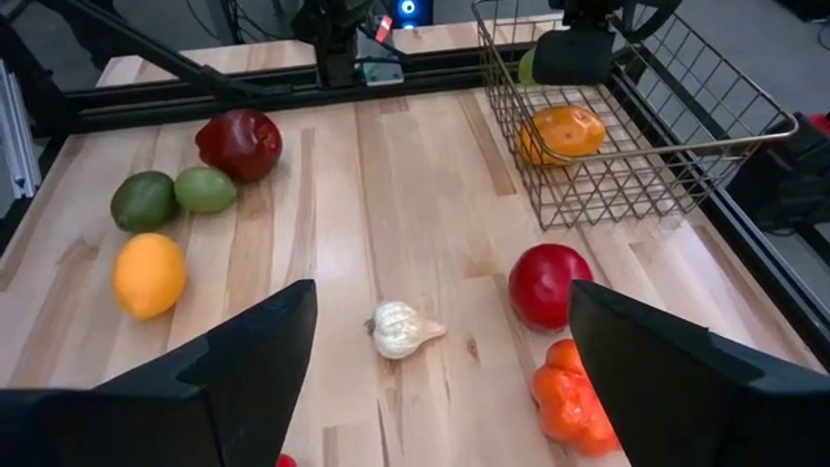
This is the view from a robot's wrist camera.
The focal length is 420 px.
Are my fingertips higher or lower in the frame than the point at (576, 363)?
Higher.
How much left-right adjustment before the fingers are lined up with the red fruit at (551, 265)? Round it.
Right: 10 cm.
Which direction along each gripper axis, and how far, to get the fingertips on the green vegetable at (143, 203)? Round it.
Left: 27 cm, then down: 6 cm, then forward: 29 cm.
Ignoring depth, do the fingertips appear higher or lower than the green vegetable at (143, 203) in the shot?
Lower.
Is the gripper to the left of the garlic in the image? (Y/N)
N.
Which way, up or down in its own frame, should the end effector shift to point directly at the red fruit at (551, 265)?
Down.
